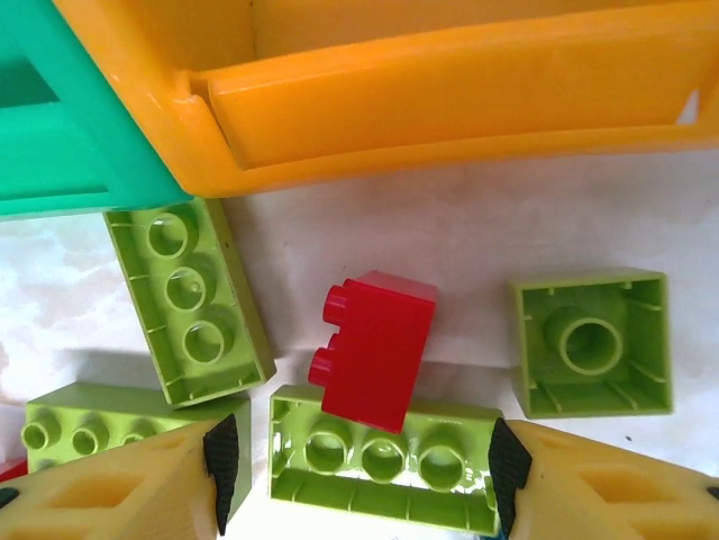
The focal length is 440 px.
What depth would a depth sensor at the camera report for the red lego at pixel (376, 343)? Around 0.098 metres.
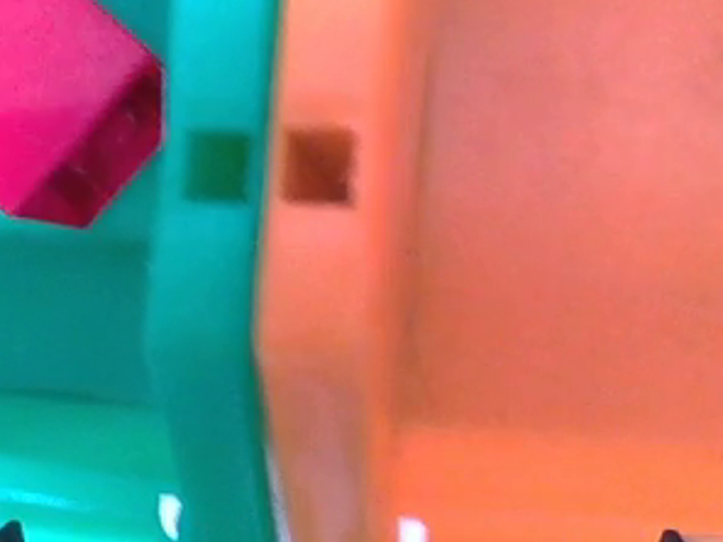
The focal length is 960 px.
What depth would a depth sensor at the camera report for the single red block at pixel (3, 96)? Around 0.136 metres.
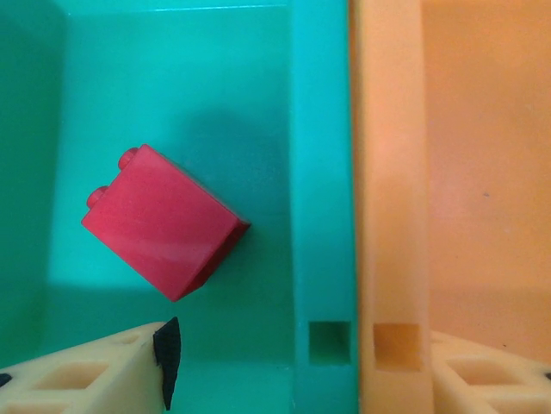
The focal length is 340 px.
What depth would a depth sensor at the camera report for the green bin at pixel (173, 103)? Around 0.136 metres.
